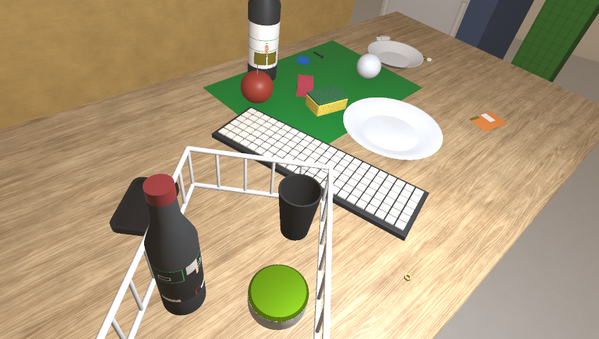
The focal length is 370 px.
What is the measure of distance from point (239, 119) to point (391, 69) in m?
0.520

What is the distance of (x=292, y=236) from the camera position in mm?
601

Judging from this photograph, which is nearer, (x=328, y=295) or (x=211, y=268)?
(x=328, y=295)

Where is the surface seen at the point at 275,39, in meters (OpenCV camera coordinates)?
(-0.057, -0.313, 0.883)

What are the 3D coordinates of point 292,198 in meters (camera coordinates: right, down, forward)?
(-0.011, 0.049, 0.611)

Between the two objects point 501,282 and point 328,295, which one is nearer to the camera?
point 328,295

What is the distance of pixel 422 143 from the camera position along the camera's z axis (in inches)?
32.43

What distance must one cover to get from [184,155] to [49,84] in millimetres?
612

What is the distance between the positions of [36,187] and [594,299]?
6.886 ft

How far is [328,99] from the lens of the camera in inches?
33.78

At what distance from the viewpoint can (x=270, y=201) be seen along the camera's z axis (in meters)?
0.666

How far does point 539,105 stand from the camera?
1017mm

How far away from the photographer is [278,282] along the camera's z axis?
51.6 centimetres

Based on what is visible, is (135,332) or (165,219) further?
(135,332)

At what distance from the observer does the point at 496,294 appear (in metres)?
1.594

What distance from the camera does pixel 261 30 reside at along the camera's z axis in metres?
0.852

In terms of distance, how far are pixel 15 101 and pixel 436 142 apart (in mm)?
1021
